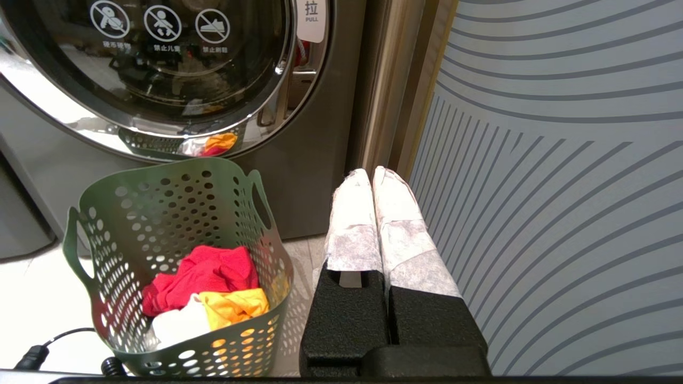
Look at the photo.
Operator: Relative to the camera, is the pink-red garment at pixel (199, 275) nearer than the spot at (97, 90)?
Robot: nope
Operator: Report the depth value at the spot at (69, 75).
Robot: 55.7 centimeters
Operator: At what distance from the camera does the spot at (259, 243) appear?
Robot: 66.2 centimeters
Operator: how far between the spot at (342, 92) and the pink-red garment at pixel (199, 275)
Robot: 46.4 centimeters
